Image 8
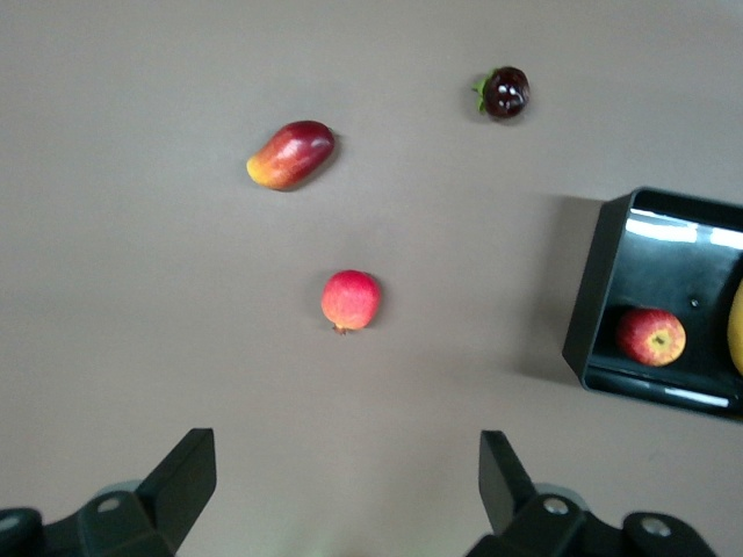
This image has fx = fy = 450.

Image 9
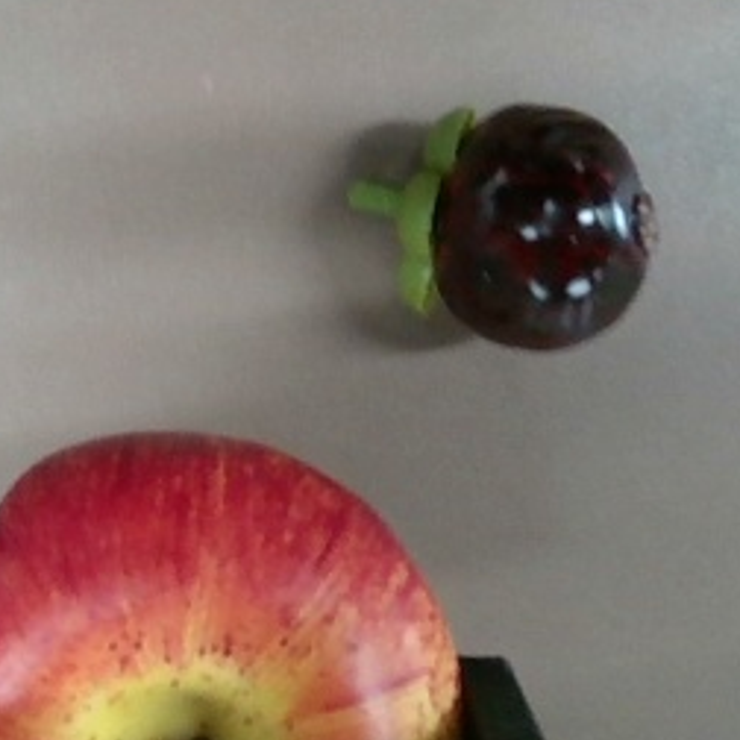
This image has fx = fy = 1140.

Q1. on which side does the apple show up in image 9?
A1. Left

